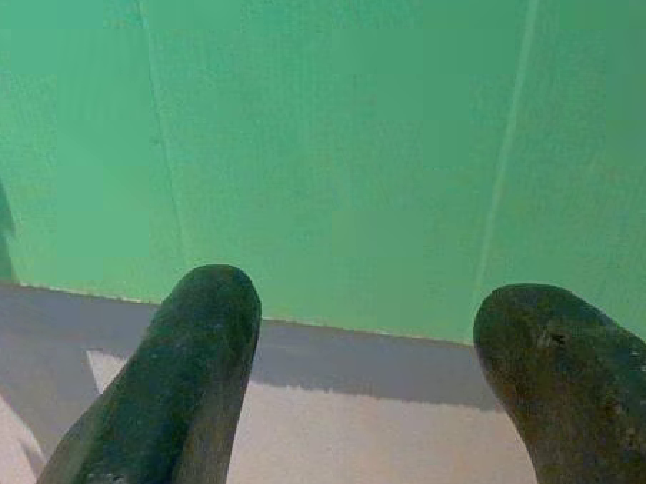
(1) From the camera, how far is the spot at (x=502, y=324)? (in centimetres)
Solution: About 9.0 cm from the camera.
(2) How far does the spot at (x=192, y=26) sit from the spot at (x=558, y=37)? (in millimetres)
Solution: I get 109 mm.
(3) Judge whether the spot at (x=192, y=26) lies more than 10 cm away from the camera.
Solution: Yes
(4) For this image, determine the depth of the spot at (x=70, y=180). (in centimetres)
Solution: About 22.8 cm from the camera.
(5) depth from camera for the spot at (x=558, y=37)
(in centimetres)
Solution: The camera is 16.5 cm from the spot at (x=558, y=37).
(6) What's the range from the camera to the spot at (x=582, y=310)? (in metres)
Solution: The spot at (x=582, y=310) sits about 0.080 m away.
